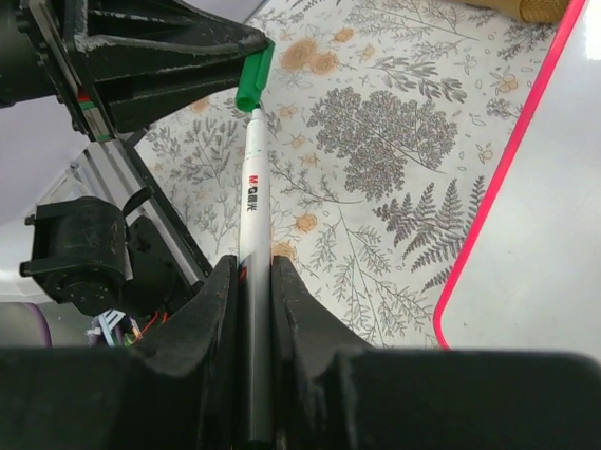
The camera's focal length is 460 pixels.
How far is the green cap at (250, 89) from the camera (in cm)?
22.3
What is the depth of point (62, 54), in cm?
19.5
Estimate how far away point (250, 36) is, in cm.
21.3
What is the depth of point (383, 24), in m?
0.472
